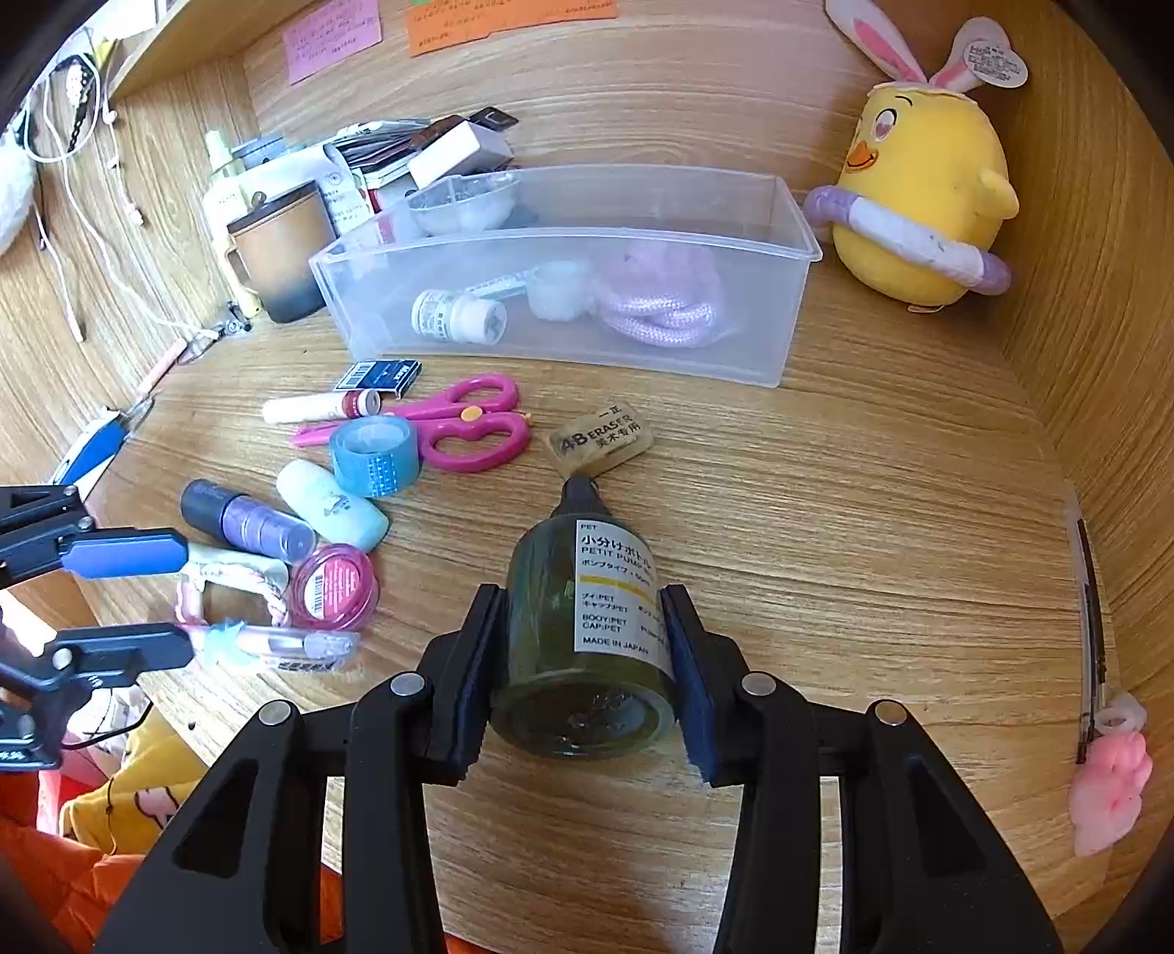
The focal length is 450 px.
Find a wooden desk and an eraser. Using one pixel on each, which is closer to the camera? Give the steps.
Wooden desk: at (844, 529), depth ≈ 14.9 cm
Eraser: at (600, 441), depth ≈ 17.5 cm
Compare the depths: 14.9 < 17.5
Closer to the camera: wooden desk
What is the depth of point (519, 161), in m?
0.361
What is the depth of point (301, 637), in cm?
12.6
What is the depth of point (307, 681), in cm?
13.1
